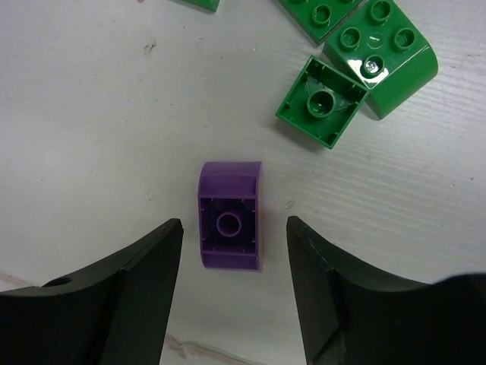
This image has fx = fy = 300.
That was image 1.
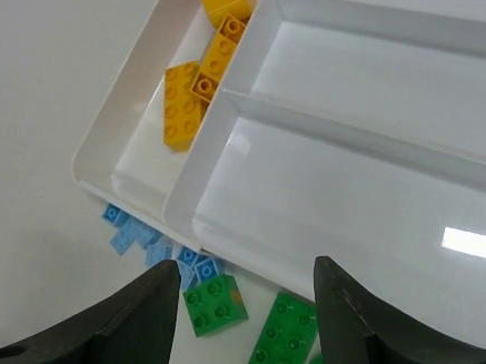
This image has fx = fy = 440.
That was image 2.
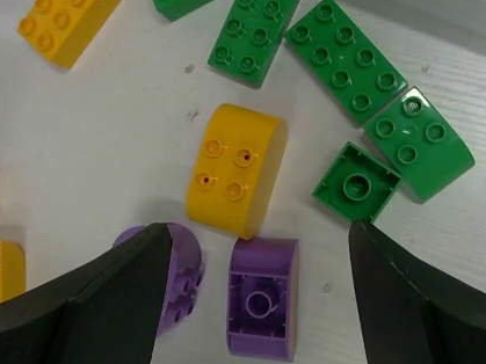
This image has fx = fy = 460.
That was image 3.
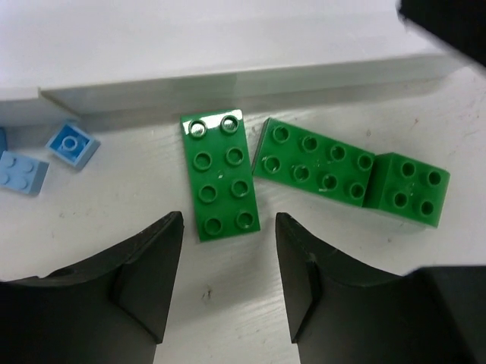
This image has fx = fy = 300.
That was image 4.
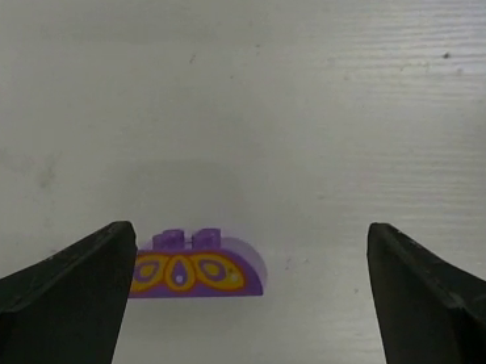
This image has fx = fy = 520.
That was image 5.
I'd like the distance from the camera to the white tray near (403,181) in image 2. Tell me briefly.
10.5 inches from the camera.

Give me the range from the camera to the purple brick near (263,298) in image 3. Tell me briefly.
Roughly 9.0 inches from the viewpoint.

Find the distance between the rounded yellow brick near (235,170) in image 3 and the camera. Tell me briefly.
About 8.5 inches.

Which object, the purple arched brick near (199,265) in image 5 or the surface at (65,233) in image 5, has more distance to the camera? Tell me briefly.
I'd go with the surface at (65,233) in image 5.

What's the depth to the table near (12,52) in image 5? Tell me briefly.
Close to 9.3 inches.

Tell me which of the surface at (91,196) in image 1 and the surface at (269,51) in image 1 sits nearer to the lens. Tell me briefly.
Going with the surface at (269,51) in image 1.

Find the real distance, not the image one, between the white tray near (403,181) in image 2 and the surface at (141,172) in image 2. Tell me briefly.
Close to 7.9 inches.

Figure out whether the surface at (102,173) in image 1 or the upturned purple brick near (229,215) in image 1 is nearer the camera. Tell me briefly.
Should be the upturned purple brick near (229,215) in image 1.

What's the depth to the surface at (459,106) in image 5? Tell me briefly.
Roughly 8.4 inches.

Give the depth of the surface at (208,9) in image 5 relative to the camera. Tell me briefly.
Somewhere near 8.9 inches.

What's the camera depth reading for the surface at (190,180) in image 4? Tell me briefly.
About 5.8 inches from the camera.

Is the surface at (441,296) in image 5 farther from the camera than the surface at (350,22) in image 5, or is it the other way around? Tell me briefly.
Probably the surface at (350,22) in image 5.

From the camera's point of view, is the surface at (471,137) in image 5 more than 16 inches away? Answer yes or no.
no

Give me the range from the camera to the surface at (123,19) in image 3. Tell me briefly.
Approximately 10.9 inches.

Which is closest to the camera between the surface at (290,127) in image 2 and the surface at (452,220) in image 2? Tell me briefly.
The surface at (452,220) in image 2 is closer to the camera.

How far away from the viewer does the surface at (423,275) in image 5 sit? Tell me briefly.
Roughly 4.0 inches from the viewpoint.

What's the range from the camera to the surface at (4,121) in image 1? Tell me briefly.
The camera is 7.7 inches from the surface at (4,121) in image 1.

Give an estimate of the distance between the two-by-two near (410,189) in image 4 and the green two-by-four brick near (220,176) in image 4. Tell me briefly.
Around 3.9 inches.

